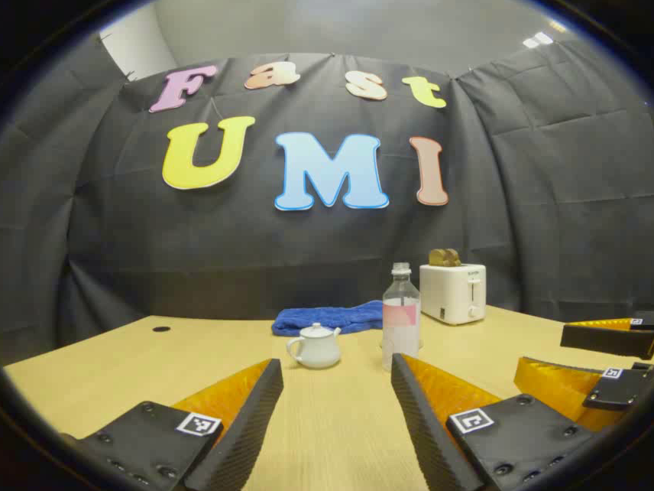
The distance from the camera to point x=211, y=123 is 80 cm.
Point x=290, y=190 has a depth from the camera of 78 cm.
The camera sees point x=194, y=157 at a depth of 76 cm.
Of point x=329, y=383 and point x=279, y=296, the camera is closer to point x=329, y=383.
The distance from the camera to point x=364, y=204 is 80 cm.
From the lens, point x=355, y=281 is about 79 cm away.
